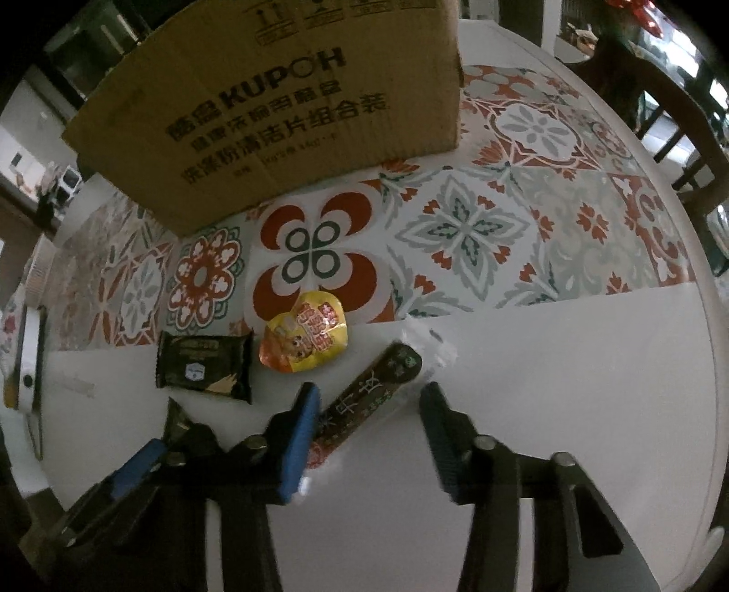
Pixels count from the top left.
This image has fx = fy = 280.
Compute the depth of the cardboard box in camera coordinates. Round it.
Answer:
approx. 4 inches
Does the yellow-orange snack bag measure wider than 2 inches across?
Answer:
no
Need depth of the yellow-orange snack bag from the camera. Round it.
Answer:
approx. 5 inches
Guess the length of the yellow-orange snack bag. Round it.
Answer:
approx. 2 inches
